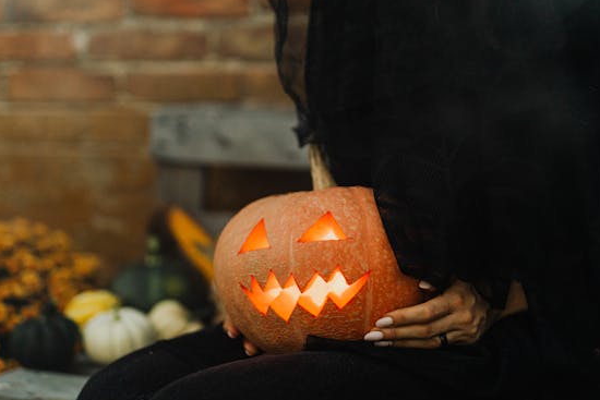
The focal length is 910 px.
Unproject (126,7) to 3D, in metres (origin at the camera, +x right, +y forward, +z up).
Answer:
(-0.43, 2.25, 0.48)

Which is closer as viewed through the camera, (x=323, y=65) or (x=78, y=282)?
(x=323, y=65)

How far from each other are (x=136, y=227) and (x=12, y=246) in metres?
0.37

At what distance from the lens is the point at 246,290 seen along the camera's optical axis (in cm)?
123

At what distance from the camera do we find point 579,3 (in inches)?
47.3

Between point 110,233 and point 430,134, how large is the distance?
136 centimetres

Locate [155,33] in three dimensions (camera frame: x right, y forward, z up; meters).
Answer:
(-0.36, 2.24, 0.41)

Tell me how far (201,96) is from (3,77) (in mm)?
556

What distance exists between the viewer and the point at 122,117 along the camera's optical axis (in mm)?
2294

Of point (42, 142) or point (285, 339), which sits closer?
point (285, 339)

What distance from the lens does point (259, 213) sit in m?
1.28

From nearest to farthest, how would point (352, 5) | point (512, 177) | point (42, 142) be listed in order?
1. point (512, 177)
2. point (352, 5)
3. point (42, 142)

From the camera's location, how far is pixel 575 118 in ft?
3.77

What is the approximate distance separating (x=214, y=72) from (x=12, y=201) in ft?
2.21

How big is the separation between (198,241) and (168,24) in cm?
55

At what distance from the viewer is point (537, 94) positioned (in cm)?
114

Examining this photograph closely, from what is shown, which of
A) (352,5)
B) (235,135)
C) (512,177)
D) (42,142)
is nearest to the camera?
(512,177)

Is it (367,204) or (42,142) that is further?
(42,142)

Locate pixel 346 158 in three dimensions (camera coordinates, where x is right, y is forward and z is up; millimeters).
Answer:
(71, 1396, 63)

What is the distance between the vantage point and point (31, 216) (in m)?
2.41

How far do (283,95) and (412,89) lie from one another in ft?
3.14

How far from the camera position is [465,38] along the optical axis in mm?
1167

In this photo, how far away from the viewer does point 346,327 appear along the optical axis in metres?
1.21
